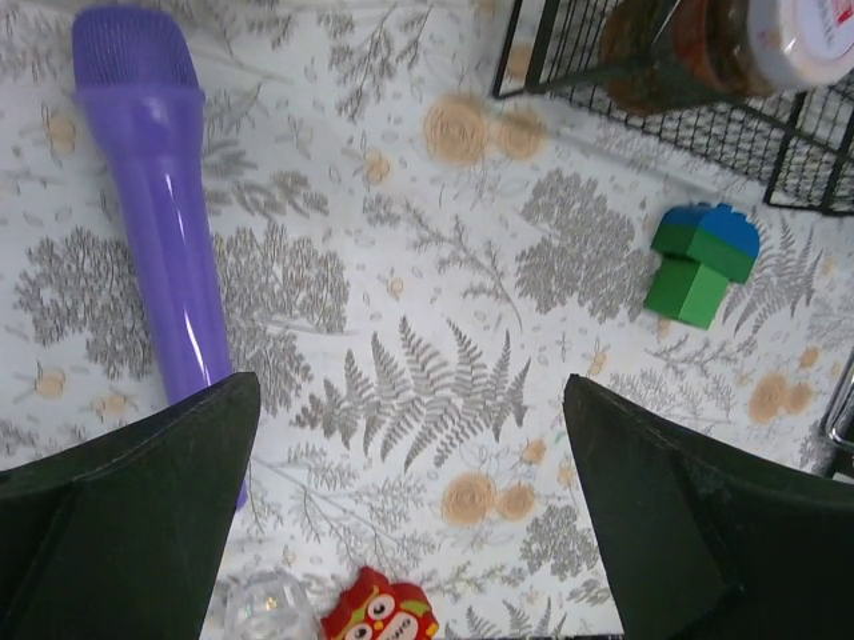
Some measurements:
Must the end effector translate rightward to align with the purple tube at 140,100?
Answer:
No.
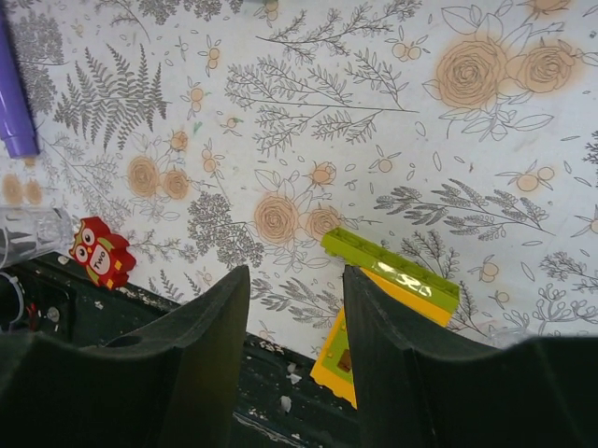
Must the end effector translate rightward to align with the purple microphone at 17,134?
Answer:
No.
